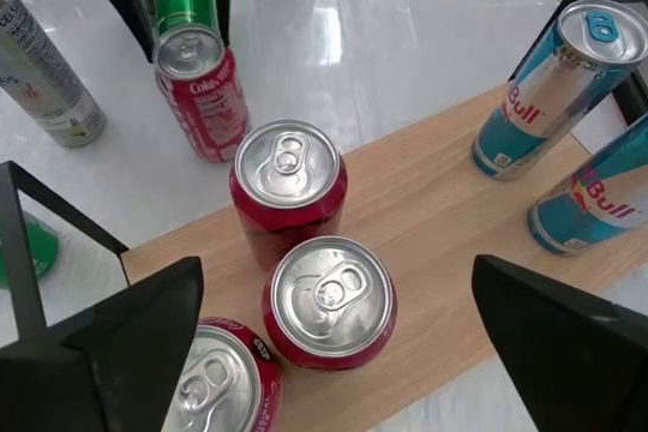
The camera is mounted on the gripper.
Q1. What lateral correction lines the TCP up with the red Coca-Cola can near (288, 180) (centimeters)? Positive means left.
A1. 1.8

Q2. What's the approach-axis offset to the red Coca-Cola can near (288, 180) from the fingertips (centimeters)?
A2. 9.6

